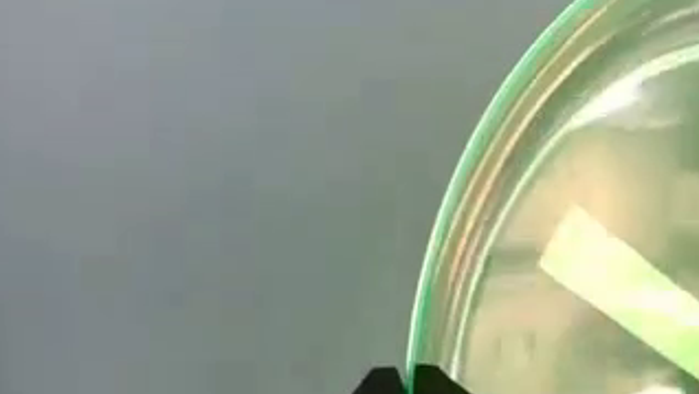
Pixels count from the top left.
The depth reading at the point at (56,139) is 12 cm.
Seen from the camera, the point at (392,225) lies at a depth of 13 cm.
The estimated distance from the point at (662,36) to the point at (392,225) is 6 cm.
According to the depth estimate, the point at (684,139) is 14 cm from the camera.
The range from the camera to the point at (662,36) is 14 cm.
